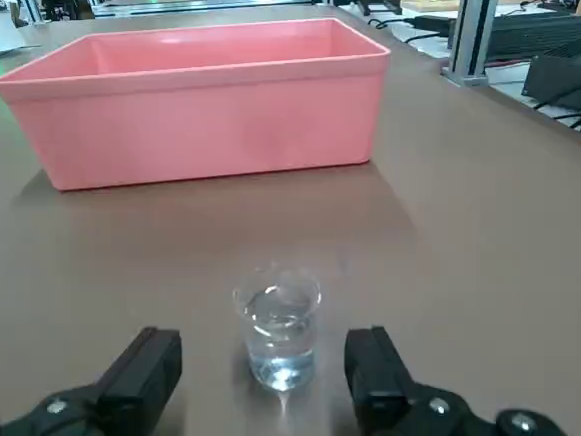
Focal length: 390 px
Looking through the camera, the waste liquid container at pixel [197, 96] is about 31 cm away.
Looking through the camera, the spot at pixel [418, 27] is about 102 cm away.
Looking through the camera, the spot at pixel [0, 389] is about 19 cm away.
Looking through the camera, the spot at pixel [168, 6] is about 205 cm away.
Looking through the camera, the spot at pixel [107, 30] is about 124 cm away.
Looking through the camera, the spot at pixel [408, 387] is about 10 cm away.
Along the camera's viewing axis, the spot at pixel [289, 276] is 25 cm out.
